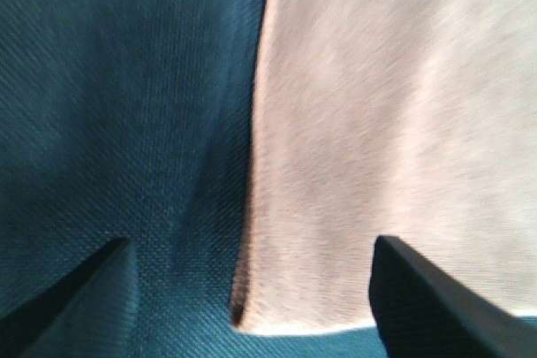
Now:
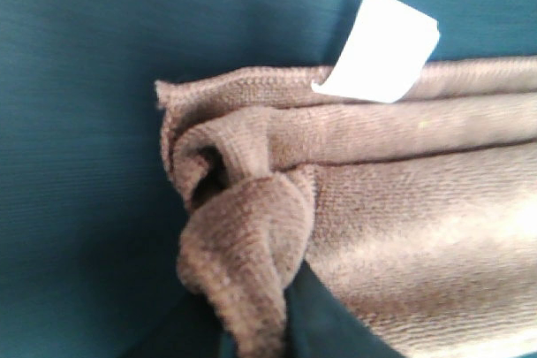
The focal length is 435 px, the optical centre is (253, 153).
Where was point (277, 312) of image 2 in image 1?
moved
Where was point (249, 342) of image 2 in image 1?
moved
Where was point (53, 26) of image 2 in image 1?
out of view
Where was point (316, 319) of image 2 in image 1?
on the gripper
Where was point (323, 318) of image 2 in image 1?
on the gripper
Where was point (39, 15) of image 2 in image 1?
out of view
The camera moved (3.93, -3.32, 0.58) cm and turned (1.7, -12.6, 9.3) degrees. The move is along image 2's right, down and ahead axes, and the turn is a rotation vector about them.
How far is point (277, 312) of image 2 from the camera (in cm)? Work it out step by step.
Same point in image 1: it moved, so can't triangulate
Depth: about 7.4 cm
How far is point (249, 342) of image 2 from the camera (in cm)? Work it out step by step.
Same point in image 1: it moved, so can't triangulate
Depth: about 7.3 cm
